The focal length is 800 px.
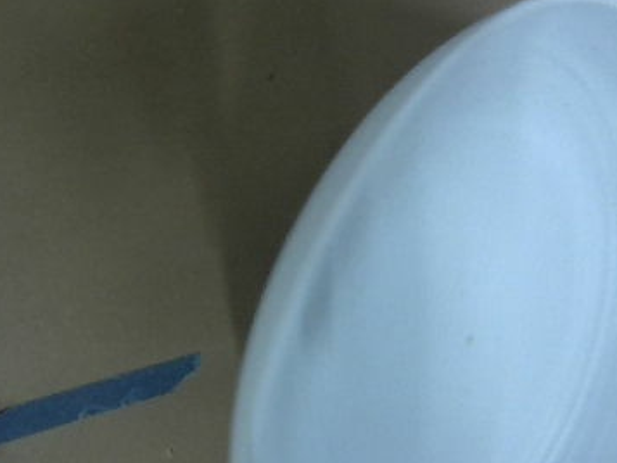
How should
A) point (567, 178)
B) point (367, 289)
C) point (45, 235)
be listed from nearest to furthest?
1. point (45, 235)
2. point (367, 289)
3. point (567, 178)

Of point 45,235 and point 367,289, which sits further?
point 367,289

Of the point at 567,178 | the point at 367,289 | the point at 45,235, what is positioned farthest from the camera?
the point at 567,178

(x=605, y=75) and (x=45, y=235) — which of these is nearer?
(x=45, y=235)

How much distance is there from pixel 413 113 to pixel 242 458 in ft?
0.321

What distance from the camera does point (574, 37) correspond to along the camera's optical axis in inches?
9.00

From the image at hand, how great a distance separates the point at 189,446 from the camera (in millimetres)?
235

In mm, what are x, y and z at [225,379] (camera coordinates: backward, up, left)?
(-234, -44, 24)

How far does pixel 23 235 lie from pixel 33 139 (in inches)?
0.98

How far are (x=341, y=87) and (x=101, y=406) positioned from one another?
4.41 inches

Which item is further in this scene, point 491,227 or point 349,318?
point 491,227

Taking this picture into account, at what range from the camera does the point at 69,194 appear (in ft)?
0.660

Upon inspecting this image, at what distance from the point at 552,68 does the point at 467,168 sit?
0.036 meters

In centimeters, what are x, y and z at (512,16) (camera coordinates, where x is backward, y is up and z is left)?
(-21.9, 5.7, -5.4)

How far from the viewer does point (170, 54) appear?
20.4 cm

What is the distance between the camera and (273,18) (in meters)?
0.213

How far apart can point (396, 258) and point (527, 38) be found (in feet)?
0.225

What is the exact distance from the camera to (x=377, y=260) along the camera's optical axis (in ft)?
0.726

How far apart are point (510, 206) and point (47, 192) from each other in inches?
5.24

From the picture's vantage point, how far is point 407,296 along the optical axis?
0.231m

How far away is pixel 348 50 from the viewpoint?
0.736 feet

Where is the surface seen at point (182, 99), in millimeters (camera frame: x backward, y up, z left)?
(-208, 35, 33)

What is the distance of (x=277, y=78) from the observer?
21.8 centimetres
